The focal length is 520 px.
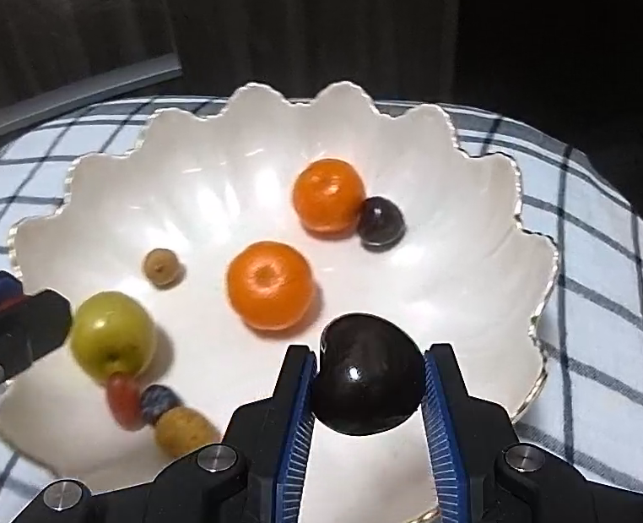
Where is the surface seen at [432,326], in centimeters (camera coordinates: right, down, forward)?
(5.7, 3.4, 26.7)

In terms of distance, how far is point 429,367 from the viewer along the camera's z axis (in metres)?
0.112

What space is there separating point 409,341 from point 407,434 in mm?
125

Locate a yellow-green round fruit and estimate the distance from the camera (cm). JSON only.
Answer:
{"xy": [112, 335], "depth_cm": 24.0}

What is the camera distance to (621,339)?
25.0 centimetres

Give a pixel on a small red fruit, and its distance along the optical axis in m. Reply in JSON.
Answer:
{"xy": [122, 400], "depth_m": 0.236}

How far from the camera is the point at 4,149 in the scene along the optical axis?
43.6cm

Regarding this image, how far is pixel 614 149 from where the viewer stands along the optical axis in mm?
470

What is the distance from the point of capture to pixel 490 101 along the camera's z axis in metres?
0.673

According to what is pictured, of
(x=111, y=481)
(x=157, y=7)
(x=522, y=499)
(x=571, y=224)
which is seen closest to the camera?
(x=522, y=499)

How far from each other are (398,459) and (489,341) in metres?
0.067

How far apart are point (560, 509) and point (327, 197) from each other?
24.8cm

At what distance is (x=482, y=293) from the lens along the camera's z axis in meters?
0.249

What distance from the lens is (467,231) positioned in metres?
0.271

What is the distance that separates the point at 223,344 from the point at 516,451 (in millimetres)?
216

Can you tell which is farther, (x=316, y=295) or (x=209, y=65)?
(x=209, y=65)

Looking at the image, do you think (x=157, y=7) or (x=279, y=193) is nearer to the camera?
(x=279, y=193)

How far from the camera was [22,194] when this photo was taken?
0.388 metres

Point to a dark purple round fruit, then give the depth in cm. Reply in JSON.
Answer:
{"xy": [367, 375], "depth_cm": 10.9}

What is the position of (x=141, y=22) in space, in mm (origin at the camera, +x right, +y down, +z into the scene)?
(-236, -297, 586)
